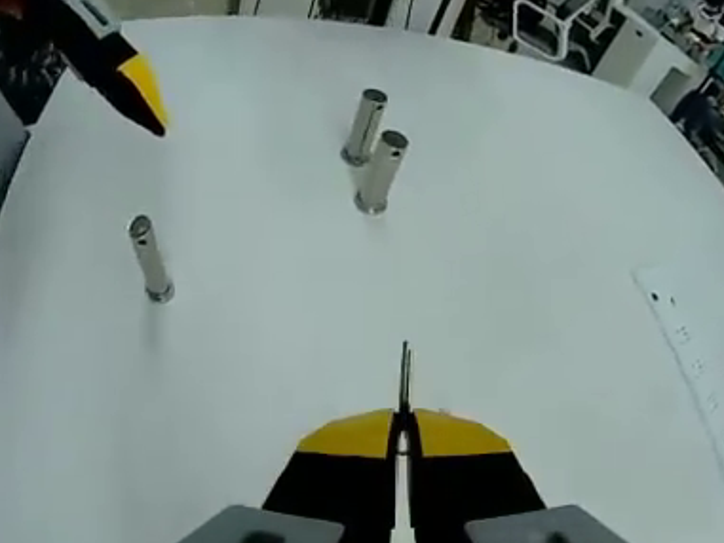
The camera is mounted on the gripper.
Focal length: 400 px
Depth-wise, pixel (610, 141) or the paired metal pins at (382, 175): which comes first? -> The paired metal pins at (382, 175)
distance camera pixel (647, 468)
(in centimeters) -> About 23.2 centimeters
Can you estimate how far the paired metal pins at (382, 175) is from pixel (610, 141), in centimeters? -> About 45.6 centimeters
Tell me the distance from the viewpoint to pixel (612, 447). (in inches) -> About 9.4 inches
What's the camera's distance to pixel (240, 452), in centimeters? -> About 19.2 centimeters
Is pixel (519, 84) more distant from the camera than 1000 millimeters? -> No
